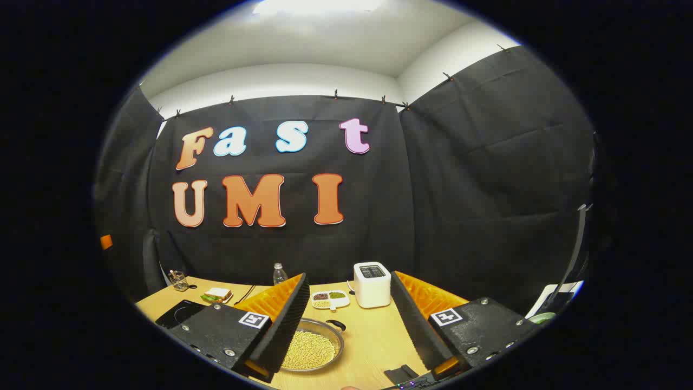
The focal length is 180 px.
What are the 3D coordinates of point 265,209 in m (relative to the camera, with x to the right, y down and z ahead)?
(-0.428, 0.058, 0.834)

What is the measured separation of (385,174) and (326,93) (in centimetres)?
82.6

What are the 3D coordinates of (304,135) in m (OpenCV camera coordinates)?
(-0.253, -0.427, 0.938)

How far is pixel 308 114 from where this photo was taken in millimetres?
961

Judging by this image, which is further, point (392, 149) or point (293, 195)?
point (392, 149)

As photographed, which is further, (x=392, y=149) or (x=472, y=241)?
(x=392, y=149)

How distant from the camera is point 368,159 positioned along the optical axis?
1.030m

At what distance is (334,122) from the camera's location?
100.4 centimetres

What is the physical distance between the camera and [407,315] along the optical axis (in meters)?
0.089

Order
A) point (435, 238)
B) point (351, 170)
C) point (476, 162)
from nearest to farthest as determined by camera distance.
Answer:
point (476, 162), point (435, 238), point (351, 170)

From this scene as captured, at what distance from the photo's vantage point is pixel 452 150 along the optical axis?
2.470ft

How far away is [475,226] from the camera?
0.626 metres

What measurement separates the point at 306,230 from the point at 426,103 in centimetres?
115.4

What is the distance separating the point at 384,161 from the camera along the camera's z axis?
40.80 inches

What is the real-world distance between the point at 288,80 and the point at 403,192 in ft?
4.679

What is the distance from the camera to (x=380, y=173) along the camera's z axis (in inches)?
40.25

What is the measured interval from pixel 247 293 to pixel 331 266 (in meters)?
0.496
